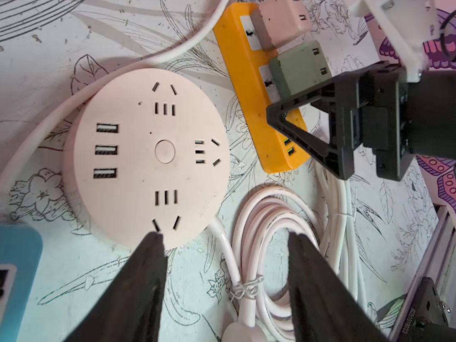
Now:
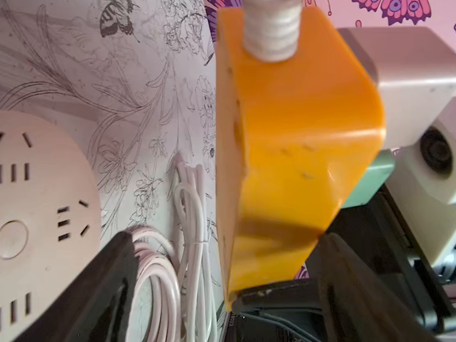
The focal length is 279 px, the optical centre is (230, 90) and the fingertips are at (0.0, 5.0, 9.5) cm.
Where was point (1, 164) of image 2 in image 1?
[157, 102]
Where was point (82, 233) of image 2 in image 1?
[214, 164]
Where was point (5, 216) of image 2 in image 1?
[161, 135]
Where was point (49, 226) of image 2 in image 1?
[189, 150]
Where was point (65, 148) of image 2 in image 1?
[200, 99]
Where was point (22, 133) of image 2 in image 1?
[170, 84]
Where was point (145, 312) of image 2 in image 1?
[284, 261]
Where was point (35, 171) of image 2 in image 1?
[179, 111]
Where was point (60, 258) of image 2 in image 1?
[197, 175]
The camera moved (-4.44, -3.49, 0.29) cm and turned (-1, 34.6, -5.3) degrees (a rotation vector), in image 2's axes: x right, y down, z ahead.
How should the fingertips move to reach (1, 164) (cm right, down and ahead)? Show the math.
In image 1: (157, 102)
Lens distortion: small
Corrected for the turn = (157, 102) rotated by (1, -34.6, 5.3) degrees = (-95, 81)
Parallax in x = -95 - 1 = -96 px
Pixels from centre = -95 - 230 = -325 px
Depth = (focal length · move right - pixels from centre · move ahead) / parallax = (279 · (-4.44) - (-325) · 0.29) / (-96) = (-1238.76 - (-94.25)) / (-96) = -1144.51 / (-96) = 11.9 cm
Right of the camera ≈ -9.8 cm
Down from the camera ≈ 3.0 cm
Offset = (right, down, depth) - fingertips = (-9.8, 3.0, 11.9) - (0.0, 5.0, 9.5) = (-9.8, -2.0, 2.4) cm
If I closed now, would that point be between the fingertips? no
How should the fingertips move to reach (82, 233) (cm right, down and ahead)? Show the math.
In image 1: (214, 164)
Lens distortion: small
Corrected for the turn = (214, 164) rotated by (1, -34.6, 5.3) degrees = (4, 166)
Parallax in x = 4 - 82 = -78 px
Pixels from centre = 4 - 230 = -226 px
Depth = (focal length · move right - pixels from centre · move ahead) / parallax = (279 · (-4.44) - (-226) · 0.29) / (-78) = (-1238.76 - (-65.54)) / (-78) = -1173.22 / (-78) = 15.0 cm
Right of the camera ≈ -7.9 cm
Down from the camera ≈ 7.2 cm
Offset = (right, down, depth) - fingertips = (-7.9, 7.2, 15.0) - (0.0, 5.0, 9.5) = (-7.9, 2.2, 5.5) cm
If I closed now, would that point be between the fingertips? no
